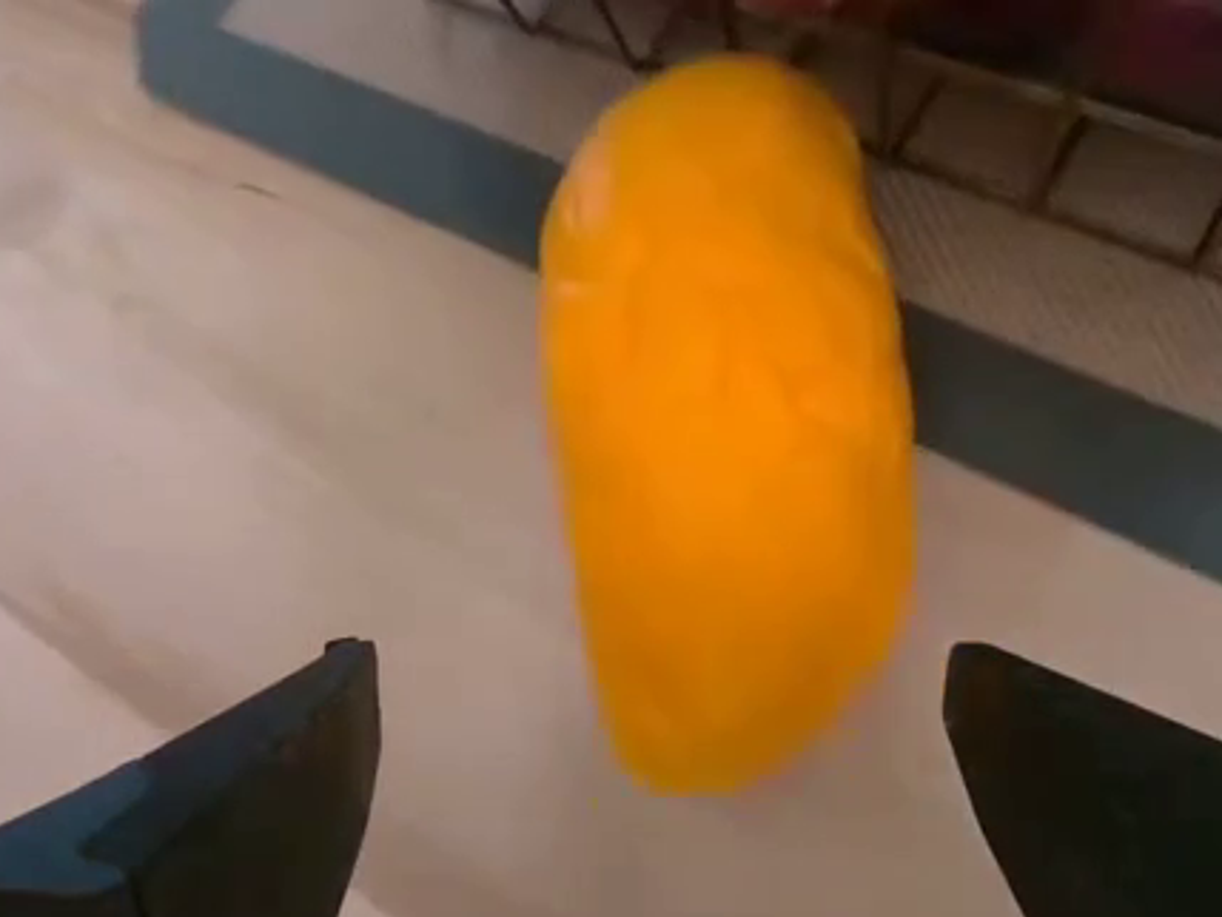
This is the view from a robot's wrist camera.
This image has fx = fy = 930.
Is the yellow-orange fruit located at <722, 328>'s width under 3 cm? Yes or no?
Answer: no
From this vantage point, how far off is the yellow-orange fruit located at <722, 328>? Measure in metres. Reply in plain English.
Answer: The yellow-orange fruit located at <722, 328> lies at roughly 0.13 m from the camera.
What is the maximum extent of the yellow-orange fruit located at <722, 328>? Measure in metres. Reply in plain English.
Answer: The physical length of the yellow-orange fruit located at <722, 328> comes to roughly 0.11 m.
